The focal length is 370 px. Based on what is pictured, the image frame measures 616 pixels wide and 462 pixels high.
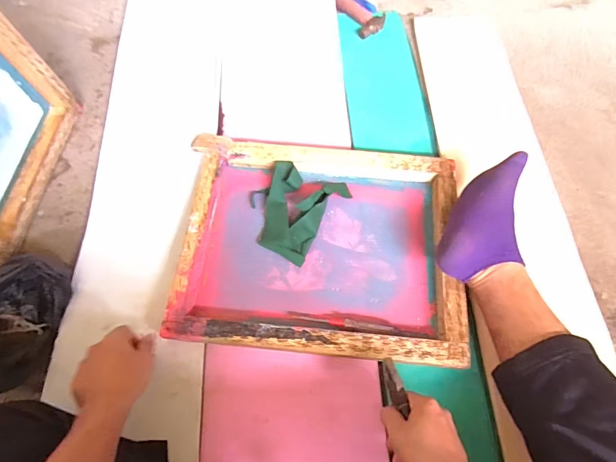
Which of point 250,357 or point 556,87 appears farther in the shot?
point 556,87

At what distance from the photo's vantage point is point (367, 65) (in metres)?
0.827

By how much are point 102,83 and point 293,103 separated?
16.77 inches

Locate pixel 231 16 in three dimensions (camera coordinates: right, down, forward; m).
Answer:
(-0.180, -0.505, 0.871)

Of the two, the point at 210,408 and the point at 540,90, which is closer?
the point at 210,408

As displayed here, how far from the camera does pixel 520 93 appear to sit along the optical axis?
820 mm

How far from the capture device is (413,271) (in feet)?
2.110

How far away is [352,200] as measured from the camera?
27.13 inches

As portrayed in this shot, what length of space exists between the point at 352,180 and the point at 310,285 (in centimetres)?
22.2

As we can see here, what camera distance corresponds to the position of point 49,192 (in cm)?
69.4

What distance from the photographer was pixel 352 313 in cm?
61.0

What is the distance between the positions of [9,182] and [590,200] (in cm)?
107.1

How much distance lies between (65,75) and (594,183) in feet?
3.584

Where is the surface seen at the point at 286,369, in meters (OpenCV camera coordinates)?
(-0.035, 0.217, 0.582)

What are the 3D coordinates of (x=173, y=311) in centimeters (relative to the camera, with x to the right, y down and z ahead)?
(-21.1, 12.7, 57.4)

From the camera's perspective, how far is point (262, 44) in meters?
0.847

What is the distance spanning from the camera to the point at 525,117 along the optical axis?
2.527 feet

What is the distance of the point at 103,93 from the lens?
0.795 metres

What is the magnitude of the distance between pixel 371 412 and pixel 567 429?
24.0cm

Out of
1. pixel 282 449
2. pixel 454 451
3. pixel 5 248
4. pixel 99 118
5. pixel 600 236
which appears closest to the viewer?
pixel 454 451

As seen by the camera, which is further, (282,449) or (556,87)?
(556,87)

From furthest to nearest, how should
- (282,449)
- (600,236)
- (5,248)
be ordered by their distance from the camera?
(600,236) > (5,248) > (282,449)

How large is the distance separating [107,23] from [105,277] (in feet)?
2.104
